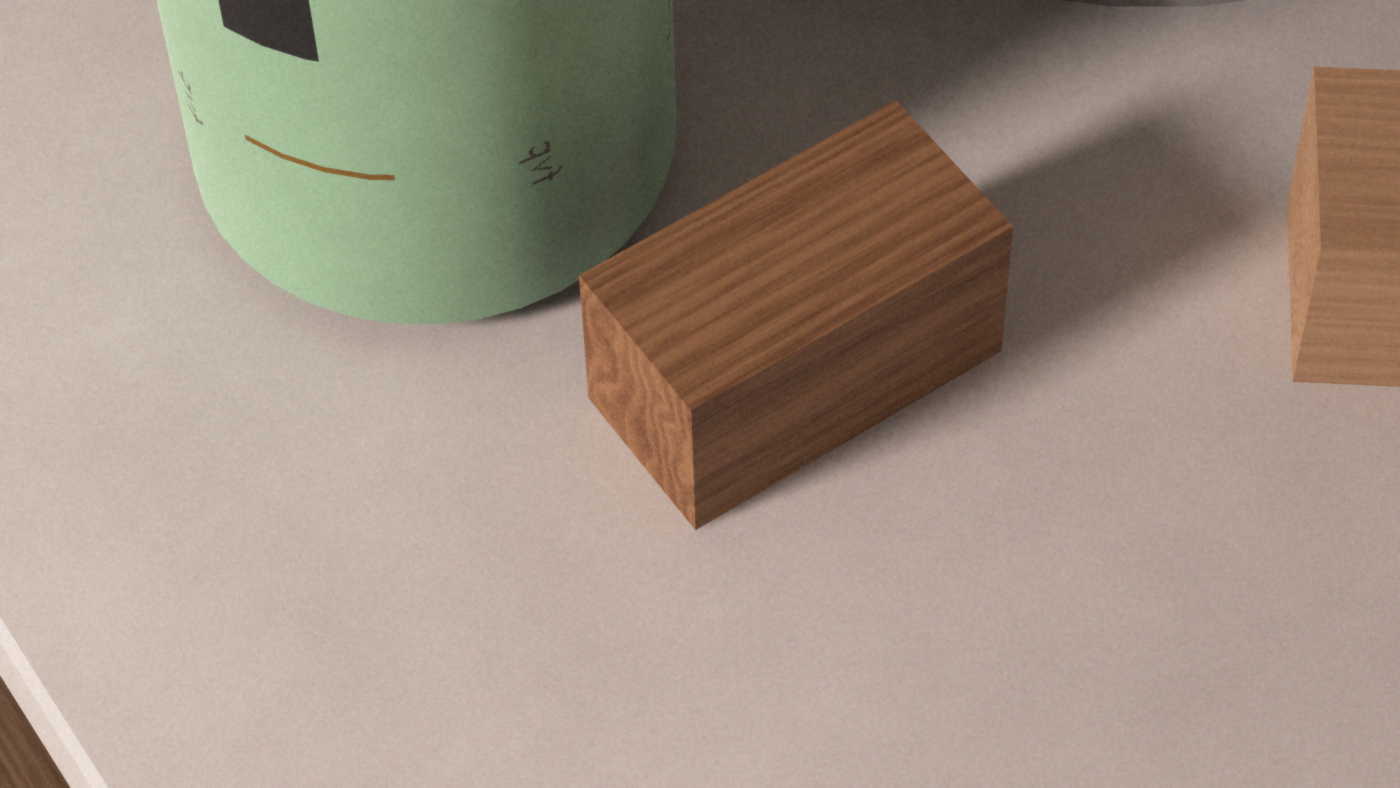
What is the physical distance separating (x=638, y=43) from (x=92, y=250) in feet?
0.372

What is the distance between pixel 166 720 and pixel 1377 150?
0.223m

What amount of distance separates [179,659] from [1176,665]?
0.165 m

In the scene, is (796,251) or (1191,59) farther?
(1191,59)

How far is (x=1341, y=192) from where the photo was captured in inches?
23.23

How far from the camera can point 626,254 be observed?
58.9 centimetres

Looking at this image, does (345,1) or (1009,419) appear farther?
(1009,419)

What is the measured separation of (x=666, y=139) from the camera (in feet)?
2.061

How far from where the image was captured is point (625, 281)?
0.586 m

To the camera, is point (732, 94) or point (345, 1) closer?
point (345, 1)

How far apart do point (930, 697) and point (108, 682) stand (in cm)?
13.6

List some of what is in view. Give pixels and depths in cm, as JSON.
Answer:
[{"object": "block", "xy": [795, 312], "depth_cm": 58.1}]

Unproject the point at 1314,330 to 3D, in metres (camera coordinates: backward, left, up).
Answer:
(-0.603, -0.105, 0.011)

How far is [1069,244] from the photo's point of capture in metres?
0.633

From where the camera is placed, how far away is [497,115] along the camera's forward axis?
576 mm

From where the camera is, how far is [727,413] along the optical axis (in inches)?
22.77

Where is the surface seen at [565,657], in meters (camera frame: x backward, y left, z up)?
(-0.587, 0.022, -0.044)

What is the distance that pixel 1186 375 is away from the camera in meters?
0.617
